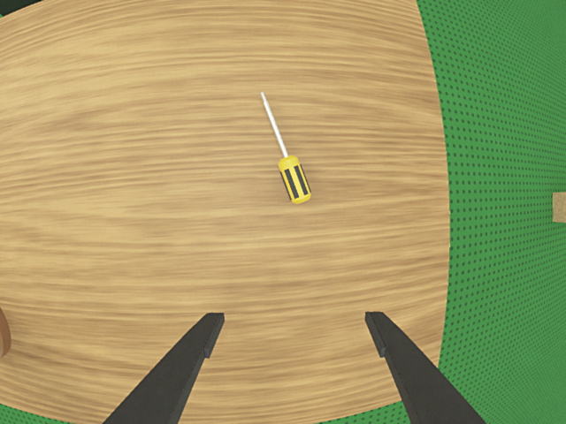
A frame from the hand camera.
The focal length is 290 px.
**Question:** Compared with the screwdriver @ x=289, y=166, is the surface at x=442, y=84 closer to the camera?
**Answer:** no

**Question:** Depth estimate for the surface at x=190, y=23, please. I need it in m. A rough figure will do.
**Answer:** approximately 0.24 m

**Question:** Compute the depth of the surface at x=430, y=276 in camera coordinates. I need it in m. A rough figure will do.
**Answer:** approximately 0.29 m

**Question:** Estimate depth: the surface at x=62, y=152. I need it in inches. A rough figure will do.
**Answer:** approximately 9 in

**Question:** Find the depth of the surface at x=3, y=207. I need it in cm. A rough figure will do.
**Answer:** approximately 21 cm

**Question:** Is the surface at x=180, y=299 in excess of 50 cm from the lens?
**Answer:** no

